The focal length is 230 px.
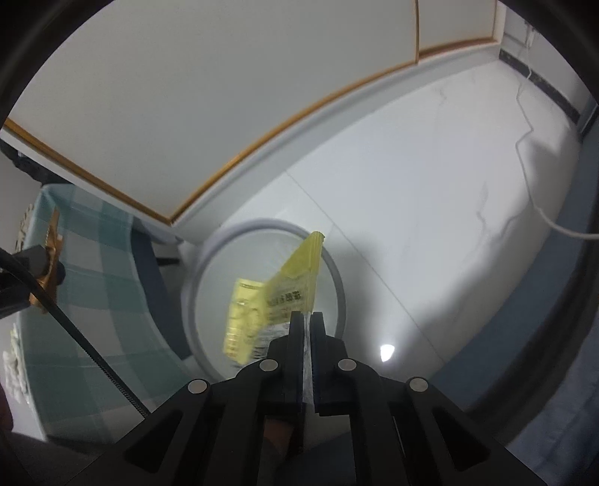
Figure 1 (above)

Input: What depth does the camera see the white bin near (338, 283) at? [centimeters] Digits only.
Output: 21.9
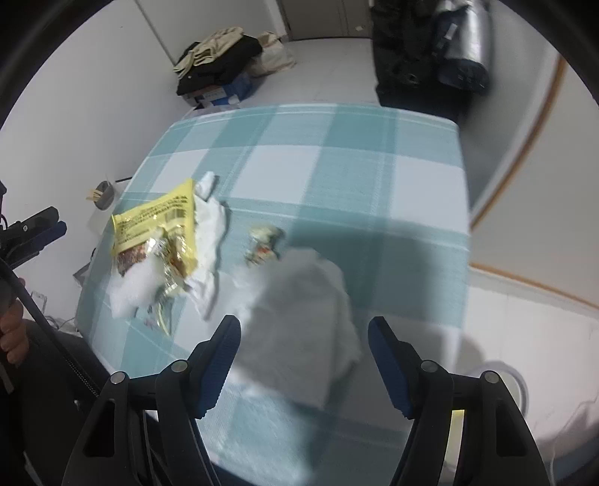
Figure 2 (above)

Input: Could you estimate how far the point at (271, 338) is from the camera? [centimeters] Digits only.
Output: 14.7
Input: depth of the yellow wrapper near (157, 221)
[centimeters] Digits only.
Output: 19.5
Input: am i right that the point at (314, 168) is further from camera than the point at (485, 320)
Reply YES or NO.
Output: NO.
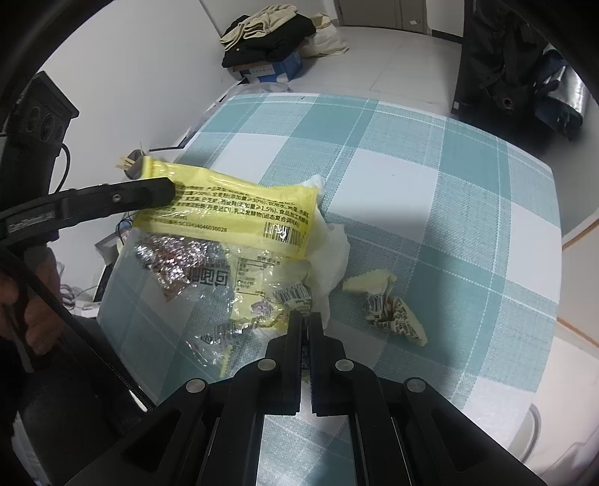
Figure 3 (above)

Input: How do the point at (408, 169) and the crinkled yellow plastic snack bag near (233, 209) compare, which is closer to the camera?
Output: crinkled yellow plastic snack bag near (233, 209)
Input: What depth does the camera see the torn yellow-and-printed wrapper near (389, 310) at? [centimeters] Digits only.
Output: 12.2
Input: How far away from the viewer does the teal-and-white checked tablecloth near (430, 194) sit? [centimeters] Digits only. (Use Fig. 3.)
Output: 15.0
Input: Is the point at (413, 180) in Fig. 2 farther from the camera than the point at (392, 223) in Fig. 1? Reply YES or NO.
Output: NO.
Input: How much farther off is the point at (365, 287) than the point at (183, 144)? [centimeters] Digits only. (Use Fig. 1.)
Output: 10.3
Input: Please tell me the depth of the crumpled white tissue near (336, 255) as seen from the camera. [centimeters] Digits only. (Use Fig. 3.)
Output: 14.9
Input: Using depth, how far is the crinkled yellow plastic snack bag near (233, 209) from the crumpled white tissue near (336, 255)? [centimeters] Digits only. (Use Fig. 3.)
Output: 7.2
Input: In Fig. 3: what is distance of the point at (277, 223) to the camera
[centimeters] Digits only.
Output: 14.1
